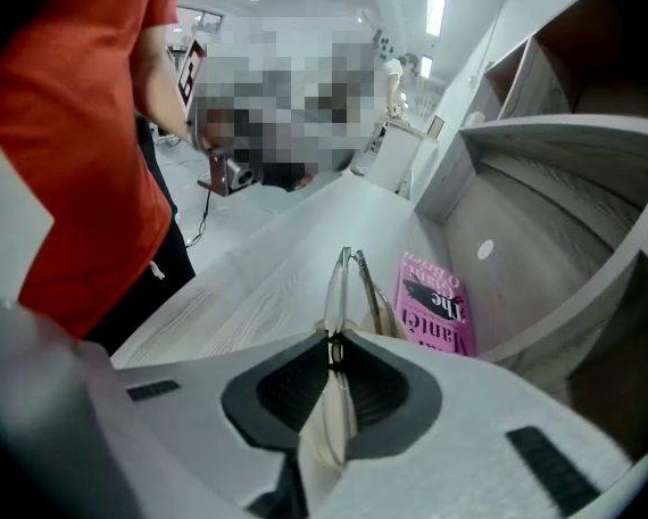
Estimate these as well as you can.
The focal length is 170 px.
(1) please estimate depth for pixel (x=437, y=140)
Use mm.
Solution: That's 1205 mm.
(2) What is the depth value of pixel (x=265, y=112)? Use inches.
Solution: Close to 3.5 in.
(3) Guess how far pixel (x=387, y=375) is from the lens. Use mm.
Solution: Roughly 65 mm from the viewpoint.
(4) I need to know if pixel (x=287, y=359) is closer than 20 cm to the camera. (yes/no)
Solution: yes
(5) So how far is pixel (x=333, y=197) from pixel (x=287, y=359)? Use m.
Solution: The distance is about 0.498 m.
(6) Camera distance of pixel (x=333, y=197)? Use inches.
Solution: That's 20.0 in.
